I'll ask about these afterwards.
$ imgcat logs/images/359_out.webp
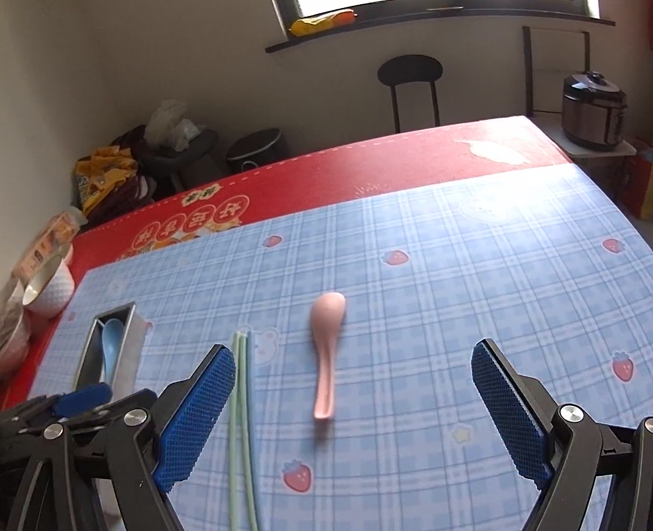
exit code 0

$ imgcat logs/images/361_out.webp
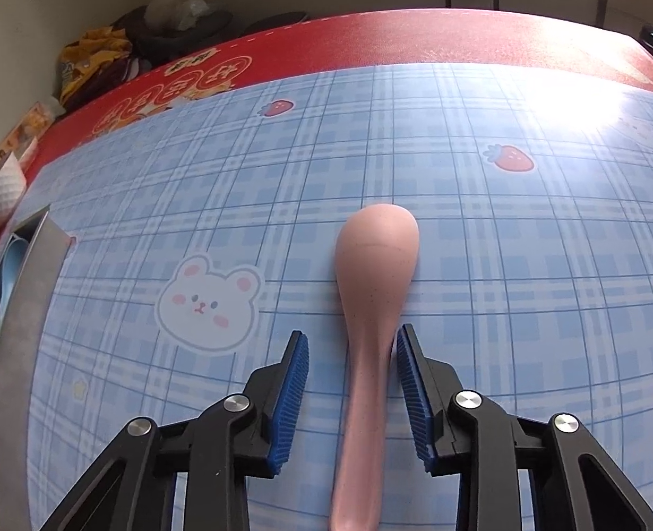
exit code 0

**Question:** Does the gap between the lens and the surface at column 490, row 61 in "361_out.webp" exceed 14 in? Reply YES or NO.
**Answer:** NO.

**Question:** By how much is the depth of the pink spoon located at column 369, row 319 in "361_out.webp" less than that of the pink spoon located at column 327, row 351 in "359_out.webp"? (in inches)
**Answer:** 6.9 in.

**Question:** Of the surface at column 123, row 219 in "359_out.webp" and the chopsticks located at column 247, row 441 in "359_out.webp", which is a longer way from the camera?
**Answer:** The surface at column 123, row 219 in "359_out.webp".

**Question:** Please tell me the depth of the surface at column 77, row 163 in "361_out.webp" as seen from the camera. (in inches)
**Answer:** 13.0 in.

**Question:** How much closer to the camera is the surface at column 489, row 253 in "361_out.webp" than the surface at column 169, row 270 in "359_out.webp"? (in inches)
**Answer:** 14.1 in.

